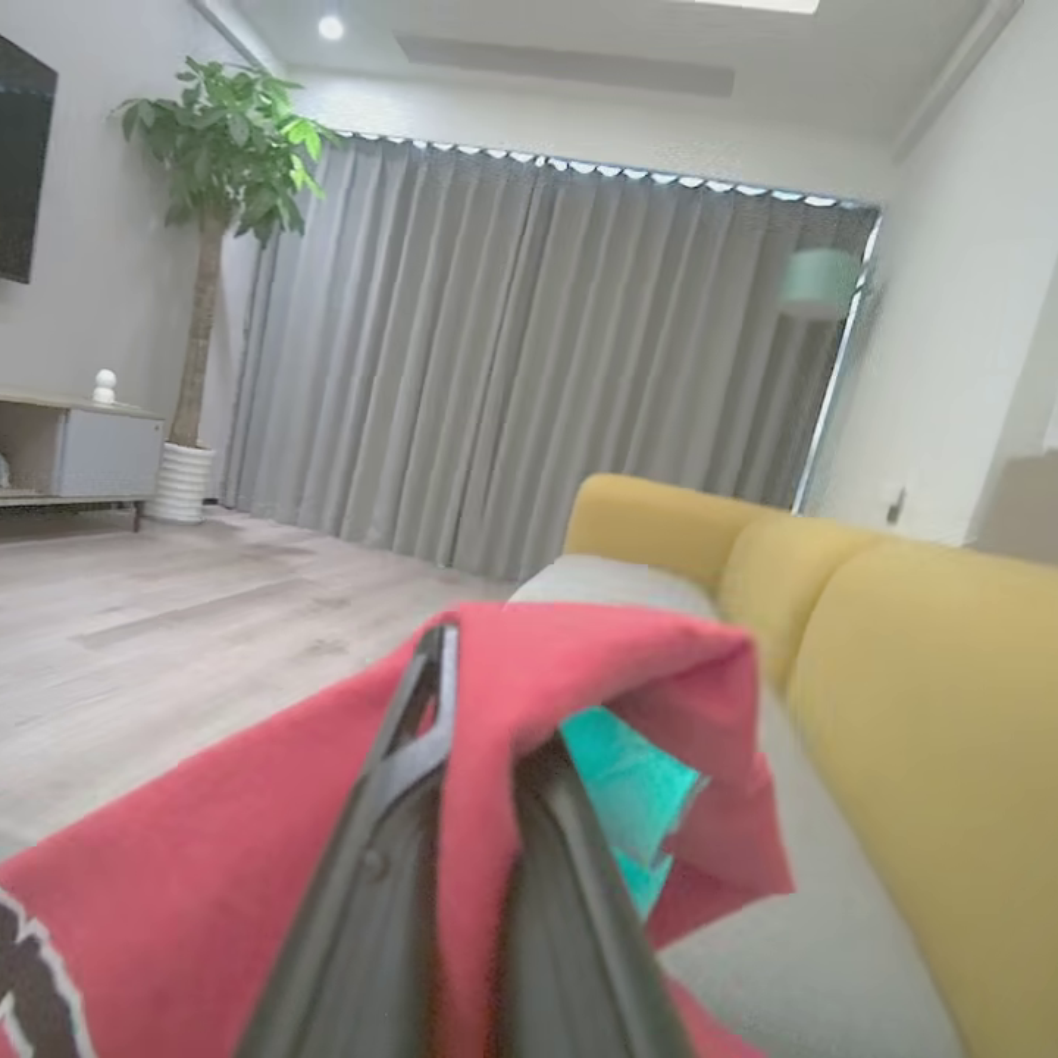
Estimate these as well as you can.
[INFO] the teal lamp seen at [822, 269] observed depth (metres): 2.74
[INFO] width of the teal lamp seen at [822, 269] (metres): 0.26
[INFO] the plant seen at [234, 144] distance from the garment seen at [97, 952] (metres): 3.43
